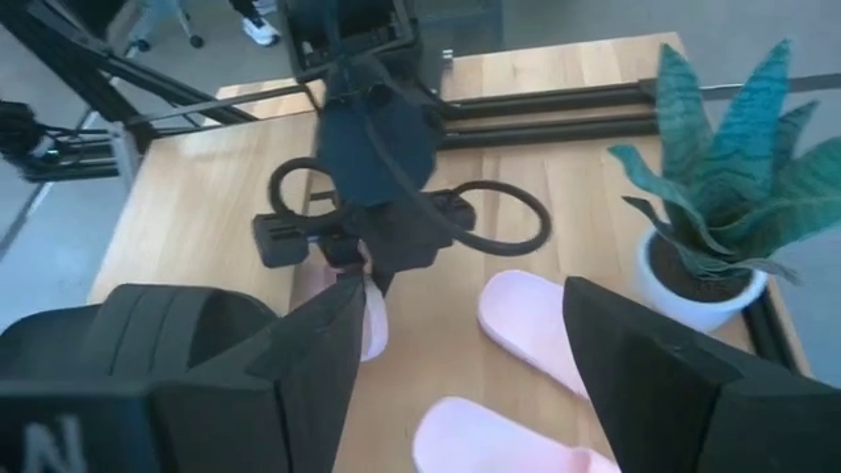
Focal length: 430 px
If a person described the green leaf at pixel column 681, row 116 as being to the left of the pink slide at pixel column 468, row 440 here, did they make an error? Yes.
Moving a pointer leftward across the image, is the green leaf reached after the pink slide? No.
Turn the image a quarter turn counterclockwise. Which of the green leaf or the pink slide would then be further left? The green leaf.
Scanning this photo from top to bottom, which do you reach first, the green leaf or the pink slide? The green leaf.
